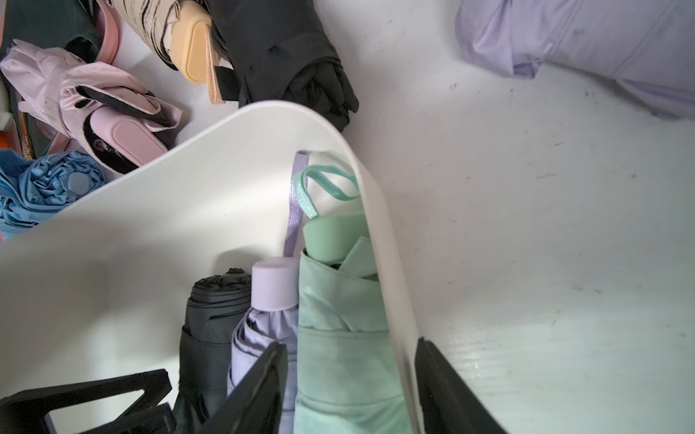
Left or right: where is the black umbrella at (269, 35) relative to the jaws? left
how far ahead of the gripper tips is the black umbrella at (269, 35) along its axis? approximately 104mm
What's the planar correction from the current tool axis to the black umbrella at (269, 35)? left by 47mm, up by 111mm
